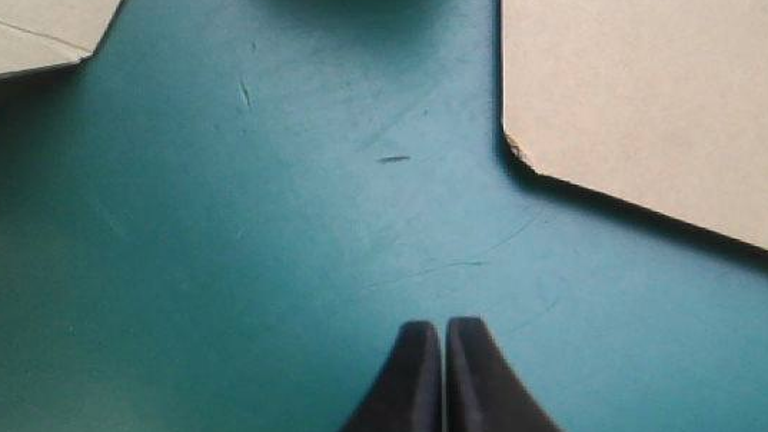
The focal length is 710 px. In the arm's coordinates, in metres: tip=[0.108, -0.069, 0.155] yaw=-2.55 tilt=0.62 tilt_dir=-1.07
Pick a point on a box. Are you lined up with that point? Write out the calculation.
Box: at (700, 66)
Going straight down, the gripper lands at: (425, 372)
Gap right in the picture ≈ 0.092 m
Gap up in the picture ≈ 0.095 m
Picture right, in the arm's axes = (cos(yaw), sin(yaw)) = (cos(-2.55), sin(-2.55)) = (-0.830, -0.558)
Picture up, in the arm's axes = (-sin(yaw), cos(yaw)) = (0.558, -0.830)
Move = gap right · picture right + gap up · picture up = 0.092 · (-0.830, -0.558) + 0.095 · (0.558, -0.830) = (-0.023, -0.130) m
Goal = tip + move = (0.108, -0.069) + (-0.023, -0.130) = (0.085, -0.199) m
Length of the move = √((-0.023)² + (-0.130)²) = 0.132 m
Lined up (within 0.02 m)? 0.132 ≥ 0.02, so no
